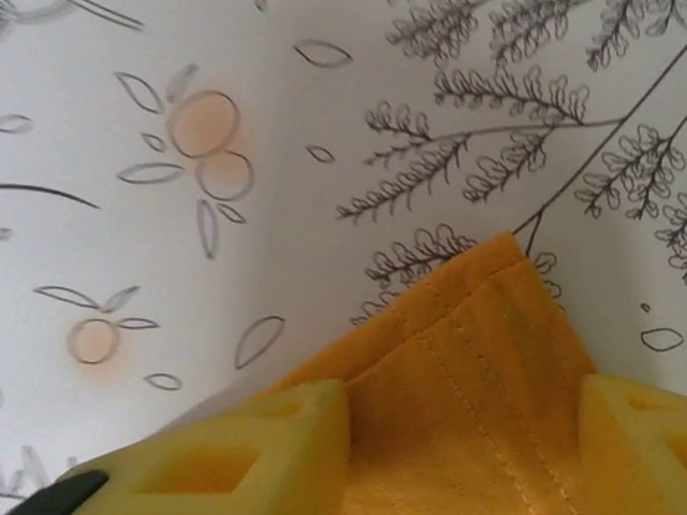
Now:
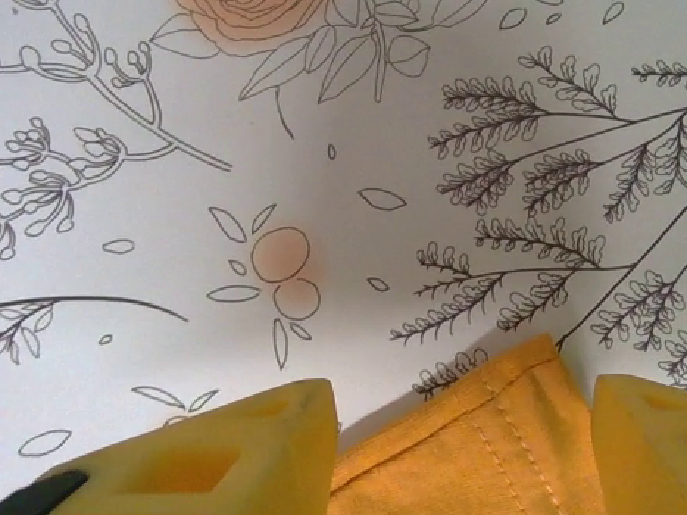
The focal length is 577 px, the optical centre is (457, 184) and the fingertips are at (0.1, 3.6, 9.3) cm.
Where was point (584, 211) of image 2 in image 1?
[563, 57]
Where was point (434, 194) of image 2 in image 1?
[384, 45]
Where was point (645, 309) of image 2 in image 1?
[638, 171]
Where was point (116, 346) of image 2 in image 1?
[13, 241]
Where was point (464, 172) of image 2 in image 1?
[418, 18]
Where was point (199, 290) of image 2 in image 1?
[109, 171]
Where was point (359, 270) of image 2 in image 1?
[298, 138]
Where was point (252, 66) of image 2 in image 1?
out of view
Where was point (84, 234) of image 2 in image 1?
out of view
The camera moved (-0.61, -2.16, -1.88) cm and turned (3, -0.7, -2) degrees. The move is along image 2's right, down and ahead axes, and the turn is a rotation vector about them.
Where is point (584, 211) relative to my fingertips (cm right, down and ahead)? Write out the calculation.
In image 1: (563, 57)
Lens distortion: small
With the camera's turn undone = (563, 57) rotated by (-3, 0.7, 2) degrees = (573, 92)
Parallax in y = 92 - 211 = -119 px
Pixels from centre = 92 - 184 = -92 px
Depth = (focal length * move down - pixels from centre * move ahead) / parallax = (577 * (-2.16) - (-92) * (-1.88)) / (-119) = (-1246.32 - 172.96) / (-119) = -1419.28 / (-119) = 11.9 cm
Right of the camera = (x - centre x) * depth / focal length = (584 - 457) * 11.9 / 577 = 2.6 cm
Down from the camera = (y - centre y) * depth / focal length = (211 - 184) * 11.9 / 577 = 0.6 cm
From the fingertips = (right, down, depth) - fingertips = (2.6, 0.6, 11.9) - (0.1, 3.6, 9.3) = (2.5, -3.0, 2.6) cm
Would closing now pinch that exact spot? no
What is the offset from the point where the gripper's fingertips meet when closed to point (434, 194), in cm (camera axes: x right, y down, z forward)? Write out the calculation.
In image 1: (384, 45)
Lens distortion: small
With the camera's turn undone = (384, 45) rotated by (-3, 0.7, 2) degrees = (396, 74)
Parallax in y = 74 - 194 = -120 px
Pixels from centre = 74 - 184 = -110 px
Depth = (focal length * move down - pixels from centre * move ahead) / parallax = (577 * (-2.16) - (-110) * (-1.88)) / (-120) = (-1246.32 - 206.8) / (-120) = -1453.12 / (-120) = 12.1 cm
Right of the camera = (x - centre x) * depth / focal length = (434 - 457) * 12.1 / 577 = -0.5 cm
Down from the camera = (y - centre y) * depth / focal length = (194 - 184) * 12.1 / 577 = 0.2 cm
From the fingertips = (right, down, depth) - fingertips = (-0.5, 0.2, 12.1) - (0.1, 3.6, 9.3) = (-0.6, -3.4, 2.8) cm
Would closing now pinch that exact spot? no
